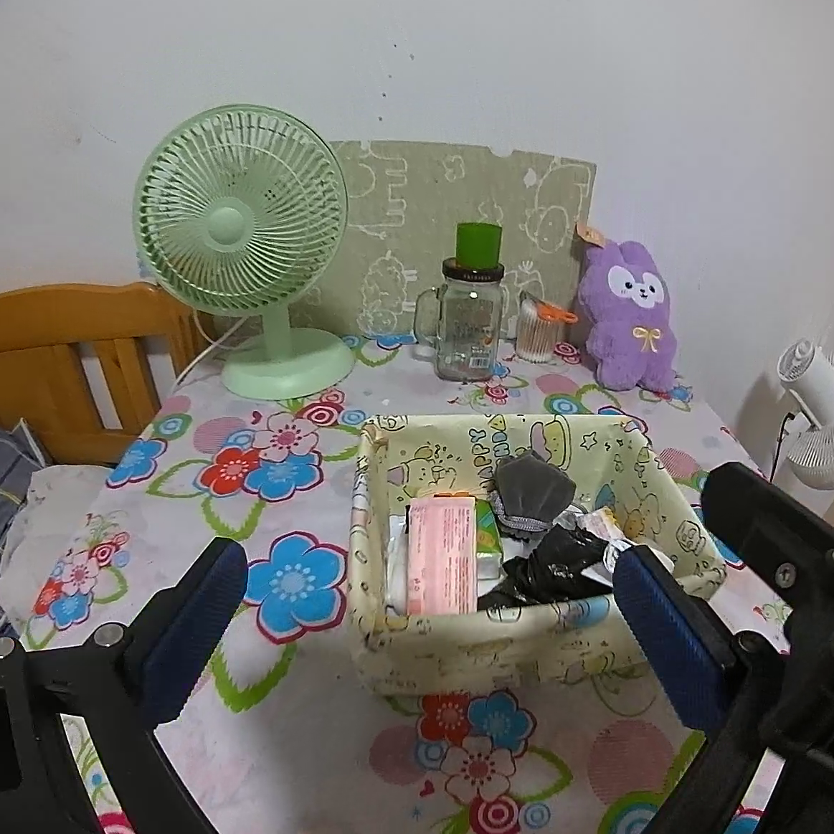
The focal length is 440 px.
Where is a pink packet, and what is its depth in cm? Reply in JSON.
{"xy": [441, 524], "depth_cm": 24.7}
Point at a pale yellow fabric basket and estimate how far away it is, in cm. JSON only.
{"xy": [572, 641], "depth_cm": 18.9}
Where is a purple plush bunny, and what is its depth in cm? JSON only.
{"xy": [624, 295], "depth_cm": 52.5}
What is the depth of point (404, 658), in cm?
17.3
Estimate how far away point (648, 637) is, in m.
0.08
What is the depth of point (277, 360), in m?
0.52
